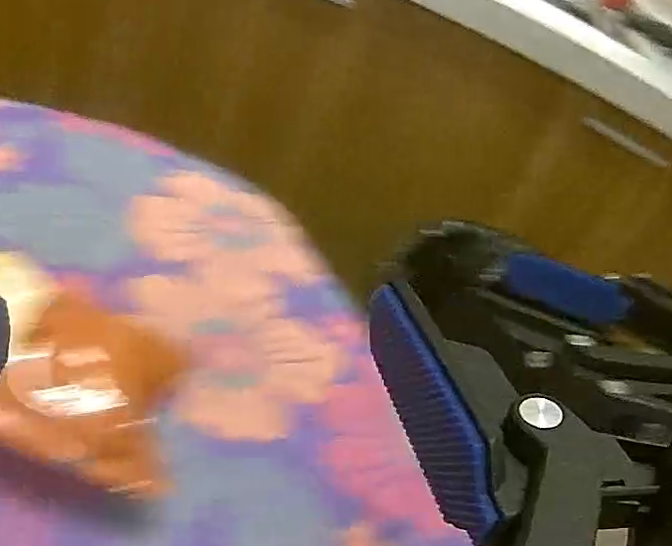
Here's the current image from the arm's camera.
**i need the depth for the spot at [270, 49]
Round it. Write numbers in words.**
Eighty-two centimetres.

**What is the distance between the spot at [33, 394] and the orange wrapper at [83, 399], measured point to point? Round it. Write numbers in words.**
Two centimetres.

**I'd like to know the distance between the spot at [270, 49] and the spot at [355, 261]. Round it. Write numbers in words.**
Thirty-seven centimetres.

**What is the Euclidean distance between the spot at [306, 511] and the spot at [8, 412]? Round it. Write numbers in words.**
Fourteen centimetres.

**Checking: how far is the orange wrapper at [83, 399] from my camera right now? Round it. Write numbers in words.**
Twenty-two centimetres.

**Compute the depth of the spot at [355, 261] in camera coordinates. Round it. Write numbers in words.**
One hundred centimetres.

**The spot at [8, 412] — depth? Round it. Write numbers in words.**
Twenty centimetres.

**From where the camera is, is the spot at [223, 464] the more distant one compared to the spot at [369, 155]?**
No.

